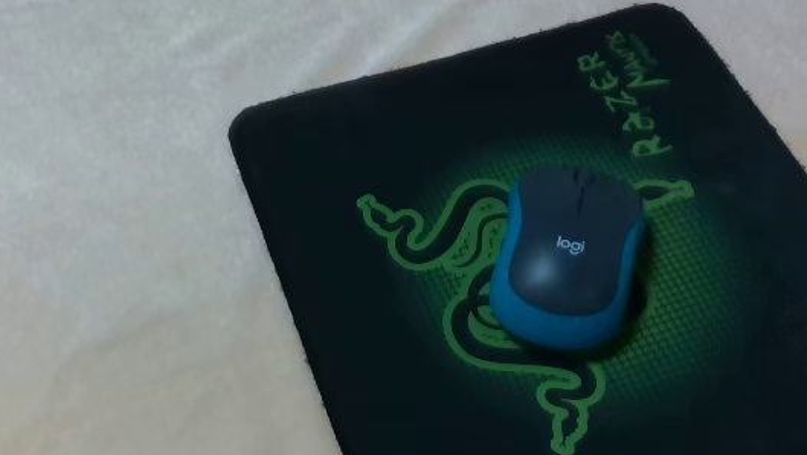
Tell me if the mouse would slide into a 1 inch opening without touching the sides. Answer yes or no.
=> No.
